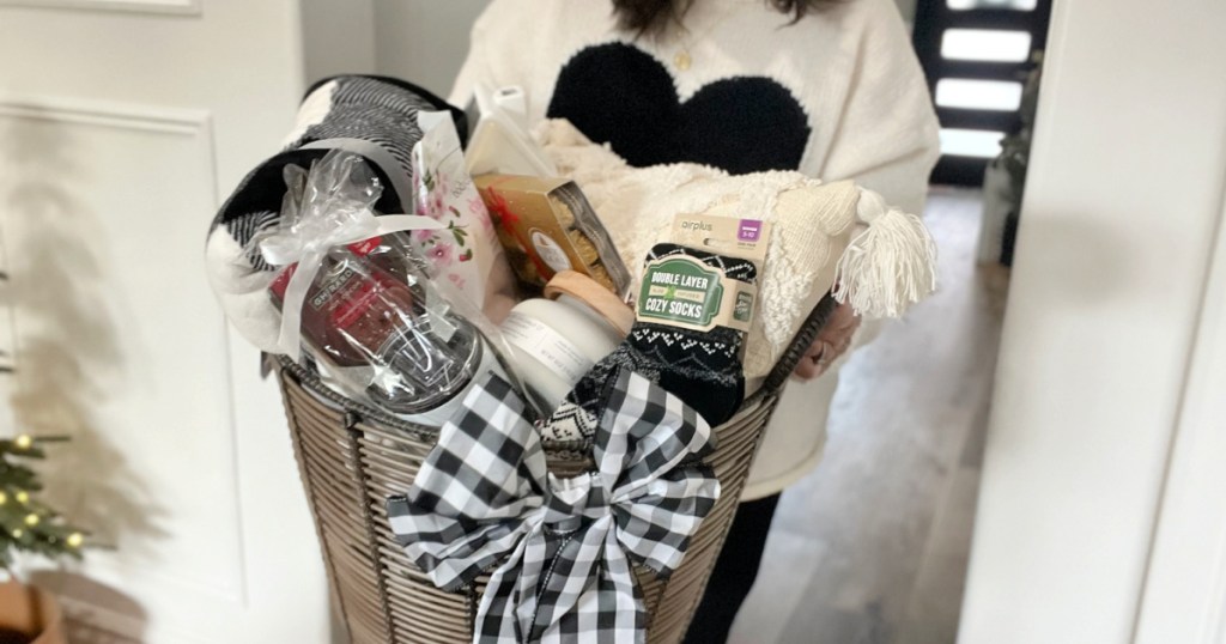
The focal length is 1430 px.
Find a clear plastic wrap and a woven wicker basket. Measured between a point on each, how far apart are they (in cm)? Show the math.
Clear plastic wrap: pixel (369, 297), depth ~ 116.9 cm
Woven wicker basket: pixel (393, 463), depth ~ 118.1 cm
Offset across the image ~ 13.9 cm
Depth offset = 118.1 - 116.9 = 1.2 cm
Straight-line distance = sqrt(offset across the image**2 + depth offset**2) = sqrt(13.9**2 + 1.2**2) = 14.0 cm
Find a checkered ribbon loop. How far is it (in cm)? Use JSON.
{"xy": [559, 516], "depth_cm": 115.1}
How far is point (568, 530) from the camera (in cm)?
115.9
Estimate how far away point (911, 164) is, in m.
1.699
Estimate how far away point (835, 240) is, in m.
1.270
